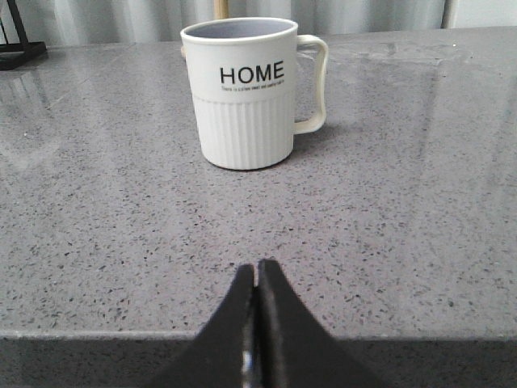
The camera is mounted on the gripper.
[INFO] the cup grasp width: 0.108 m
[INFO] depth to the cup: 0.267 m
